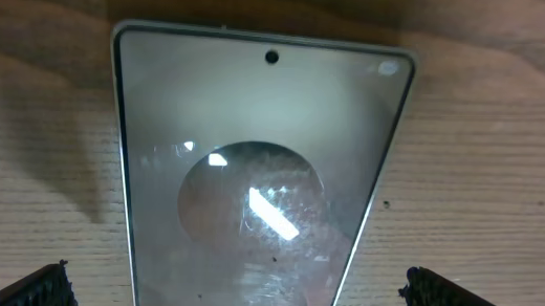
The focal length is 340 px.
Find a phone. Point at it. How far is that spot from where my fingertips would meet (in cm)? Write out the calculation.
Where the fingertips would meet: pixel (242, 286), depth ~ 9.5 cm
Phone: pixel (259, 112), depth ~ 9.6 cm
Forward = object depth - fingertip depth = 9.6 - 9.5 = 0.1 cm
Right of the fingertips ~ 0.5 cm
Down from the fingertips ~ -4.9 cm
Straight-line distance = sqrt(forward**2 + right**2 + down**2) = sqrt(0.1**2 + 0.5**2 + (-4.9)**2) = 4.9 cm
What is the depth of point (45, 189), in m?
0.109
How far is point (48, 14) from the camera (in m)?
0.085
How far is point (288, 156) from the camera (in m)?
0.104
